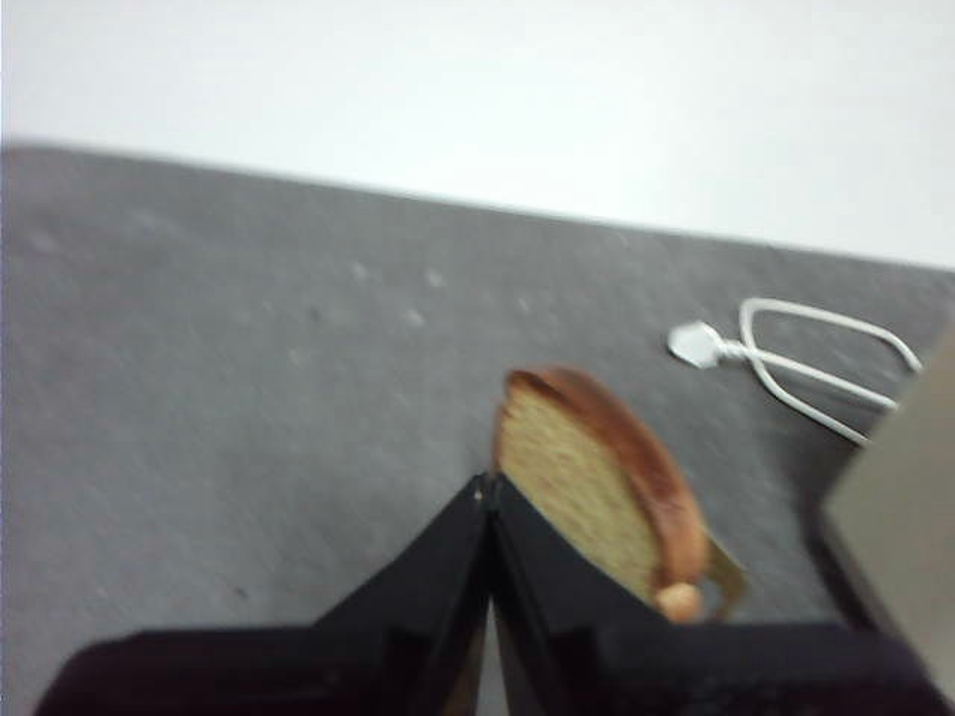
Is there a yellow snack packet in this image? No
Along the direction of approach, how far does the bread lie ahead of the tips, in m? 0.090 m
